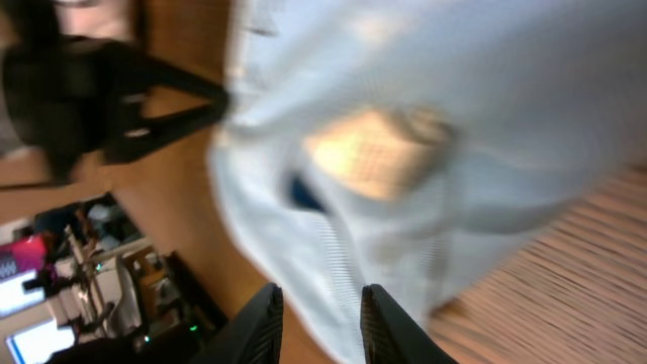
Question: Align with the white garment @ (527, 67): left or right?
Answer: right

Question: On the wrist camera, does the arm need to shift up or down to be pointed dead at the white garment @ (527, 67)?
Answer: up

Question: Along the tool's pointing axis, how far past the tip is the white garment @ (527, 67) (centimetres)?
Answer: 4.5

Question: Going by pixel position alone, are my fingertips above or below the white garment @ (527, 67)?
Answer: below

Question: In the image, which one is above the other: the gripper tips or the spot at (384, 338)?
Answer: the gripper tips

